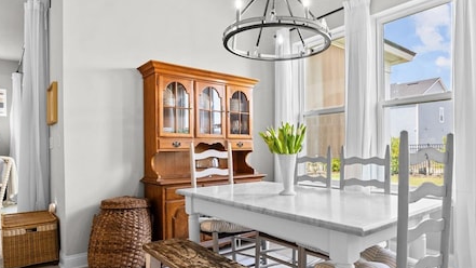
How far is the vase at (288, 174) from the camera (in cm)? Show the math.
Edge pixels: (287, 154), (287, 195)
True span ≈ 26.5 cm
Span in pixels = 195 − 154 = 41 px
Focal length ≈ 320 px
Depth = focal length × true span ÷ span in pixels = 320 × 26.5 ÷ 41 = 206.8 cm
